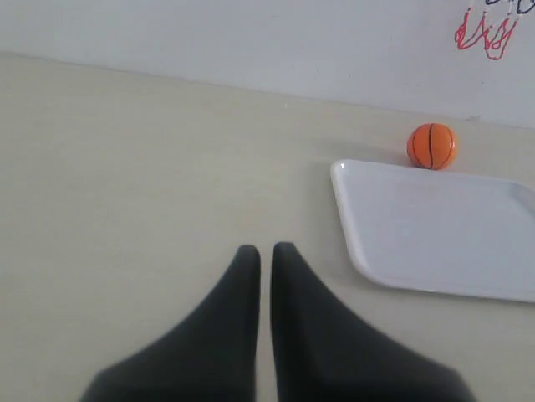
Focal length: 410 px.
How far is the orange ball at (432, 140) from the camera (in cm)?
51.0
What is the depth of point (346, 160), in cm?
51.0
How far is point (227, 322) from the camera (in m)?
0.074
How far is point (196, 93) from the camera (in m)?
0.630
